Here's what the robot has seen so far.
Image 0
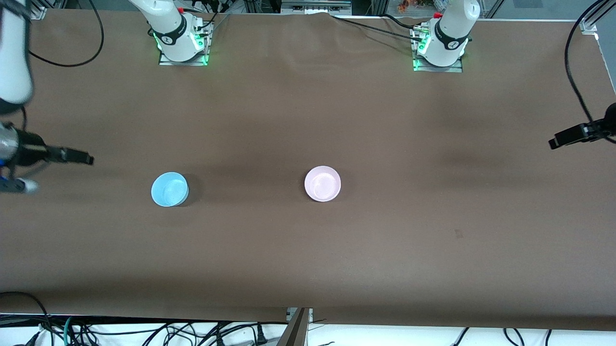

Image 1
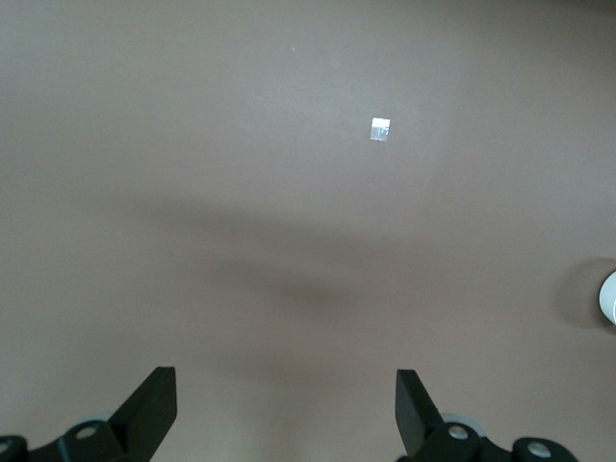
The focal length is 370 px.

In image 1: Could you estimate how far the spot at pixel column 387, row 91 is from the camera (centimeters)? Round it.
51
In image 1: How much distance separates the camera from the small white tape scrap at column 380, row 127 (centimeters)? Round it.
52
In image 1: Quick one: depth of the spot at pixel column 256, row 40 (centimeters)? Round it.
50
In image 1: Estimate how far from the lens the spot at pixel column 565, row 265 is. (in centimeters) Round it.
58
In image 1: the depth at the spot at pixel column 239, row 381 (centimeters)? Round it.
61
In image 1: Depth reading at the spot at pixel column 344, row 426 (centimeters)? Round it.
64
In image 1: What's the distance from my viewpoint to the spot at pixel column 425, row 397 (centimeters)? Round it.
13
